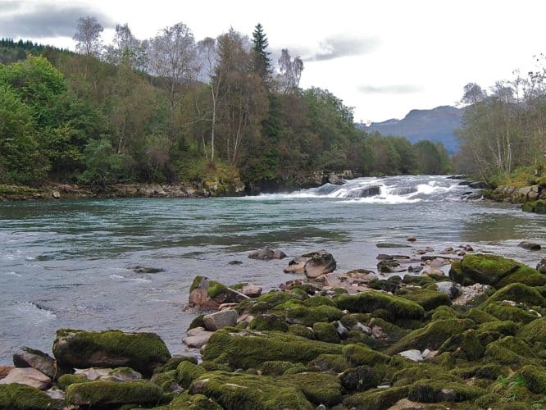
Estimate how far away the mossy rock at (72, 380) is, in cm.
590.6
